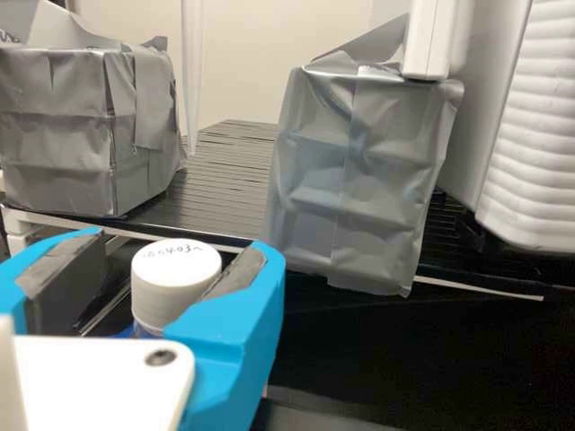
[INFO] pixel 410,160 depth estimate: 20 centimeters
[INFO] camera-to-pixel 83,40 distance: 29 centimeters
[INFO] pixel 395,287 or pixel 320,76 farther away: pixel 395,287
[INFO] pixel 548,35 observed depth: 17 centimeters
